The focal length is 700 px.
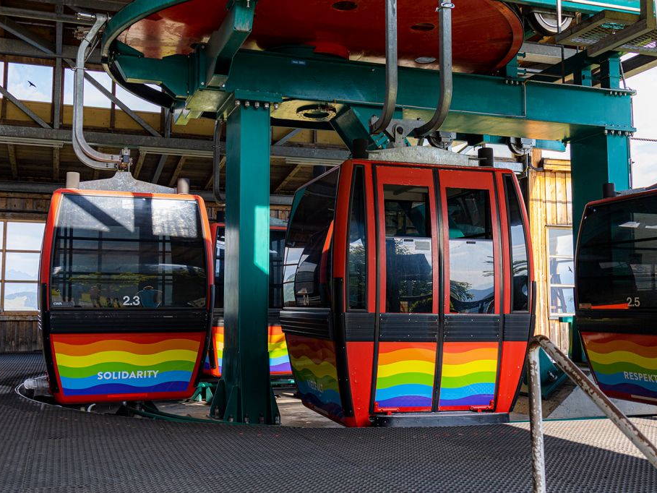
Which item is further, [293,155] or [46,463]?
[293,155]

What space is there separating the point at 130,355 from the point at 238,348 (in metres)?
1.55

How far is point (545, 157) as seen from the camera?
61.7ft

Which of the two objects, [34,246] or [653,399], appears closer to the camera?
[653,399]

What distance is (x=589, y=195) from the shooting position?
8.25 m

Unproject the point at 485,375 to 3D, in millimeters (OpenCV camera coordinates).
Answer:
(1223, 1006, 5484)

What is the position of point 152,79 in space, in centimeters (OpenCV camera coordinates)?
(-172, -164, 684)

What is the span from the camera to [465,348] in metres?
5.38

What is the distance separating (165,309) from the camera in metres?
7.47

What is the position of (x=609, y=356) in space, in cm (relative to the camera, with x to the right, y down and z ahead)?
(280, 110, 702)

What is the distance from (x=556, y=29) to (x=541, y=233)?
12.6m

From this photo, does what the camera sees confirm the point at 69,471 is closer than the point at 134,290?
Yes

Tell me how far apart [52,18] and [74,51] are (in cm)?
231

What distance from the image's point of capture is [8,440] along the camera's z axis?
454 centimetres

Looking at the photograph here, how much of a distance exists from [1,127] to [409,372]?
440 inches

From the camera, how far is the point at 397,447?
434 centimetres

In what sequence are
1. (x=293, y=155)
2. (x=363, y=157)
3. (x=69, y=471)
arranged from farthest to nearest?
1. (x=293, y=155)
2. (x=363, y=157)
3. (x=69, y=471)

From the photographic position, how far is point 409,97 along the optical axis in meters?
7.17

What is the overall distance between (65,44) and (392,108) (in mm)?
12156

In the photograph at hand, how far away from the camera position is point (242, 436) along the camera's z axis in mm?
4752

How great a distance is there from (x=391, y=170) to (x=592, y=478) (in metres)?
2.63

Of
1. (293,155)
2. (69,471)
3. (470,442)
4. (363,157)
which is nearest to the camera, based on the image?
(69,471)

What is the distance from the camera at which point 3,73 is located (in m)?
15.4
